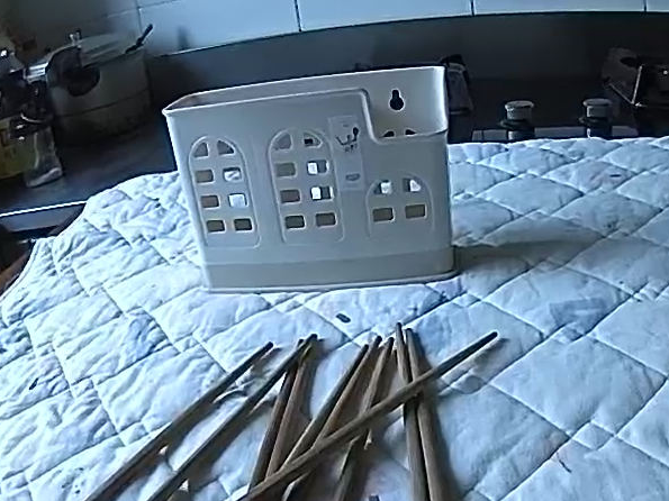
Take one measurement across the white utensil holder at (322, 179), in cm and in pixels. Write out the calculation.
Real size: about 18.6 cm
Opposite edges: (184, 193), (446, 171)
Size in pixels = sqrt((446 - 184)^2 + (193 - 171)^2) = 263 px
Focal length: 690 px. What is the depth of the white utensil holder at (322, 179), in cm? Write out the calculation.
Distance from the camera = focal length * real size / size in pixels = 690 * 18.6 / 263 = 48.8 cm
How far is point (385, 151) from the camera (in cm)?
44.4
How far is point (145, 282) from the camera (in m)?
0.547
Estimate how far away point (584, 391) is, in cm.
36.1
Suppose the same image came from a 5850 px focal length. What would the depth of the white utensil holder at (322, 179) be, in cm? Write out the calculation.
Distance from the camera = focal length * real size / size in pixels = 5850 * 18.6 / 263 = 413.7 cm
